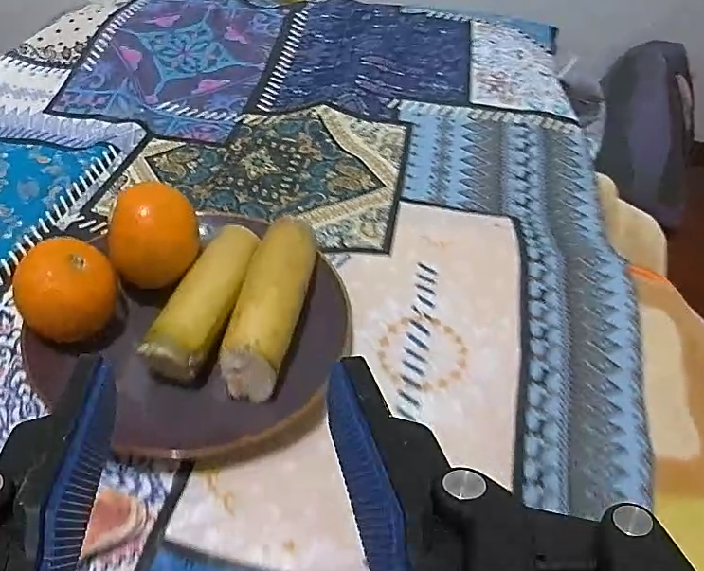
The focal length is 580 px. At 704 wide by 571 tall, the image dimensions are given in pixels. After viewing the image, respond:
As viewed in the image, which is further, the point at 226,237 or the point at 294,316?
the point at 226,237

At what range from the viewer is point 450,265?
0.392 metres

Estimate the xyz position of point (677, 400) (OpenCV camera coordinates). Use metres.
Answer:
(0.216, 0.077, 0.336)

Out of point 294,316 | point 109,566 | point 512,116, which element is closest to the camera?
point 109,566

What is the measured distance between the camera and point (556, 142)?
50.8cm

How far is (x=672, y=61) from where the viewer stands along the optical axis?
119.2cm

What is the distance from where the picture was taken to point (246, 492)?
10.84 inches

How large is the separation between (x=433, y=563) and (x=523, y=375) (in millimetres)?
281

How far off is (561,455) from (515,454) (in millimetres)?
27

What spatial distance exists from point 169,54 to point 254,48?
0.095 metres

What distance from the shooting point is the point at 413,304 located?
367mm

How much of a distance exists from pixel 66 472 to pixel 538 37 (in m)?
0.684

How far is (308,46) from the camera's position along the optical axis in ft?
1.990

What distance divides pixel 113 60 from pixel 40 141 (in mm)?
130

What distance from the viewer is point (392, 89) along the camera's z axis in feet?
1.801

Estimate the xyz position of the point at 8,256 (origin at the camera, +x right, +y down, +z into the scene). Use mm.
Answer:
(-237, -17, 357)

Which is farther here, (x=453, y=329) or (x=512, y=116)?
(x=512, y=116)

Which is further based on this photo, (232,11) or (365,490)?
(232,11)

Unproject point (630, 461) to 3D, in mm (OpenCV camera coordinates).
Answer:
(163, 101, 299)

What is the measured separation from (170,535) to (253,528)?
40 mm

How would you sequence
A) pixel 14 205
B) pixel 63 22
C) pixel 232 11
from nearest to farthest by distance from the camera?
pixel 14 205 < pixel 63 22 < pixel 232 11

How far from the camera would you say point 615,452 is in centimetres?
30.4

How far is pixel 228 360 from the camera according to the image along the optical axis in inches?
11.70
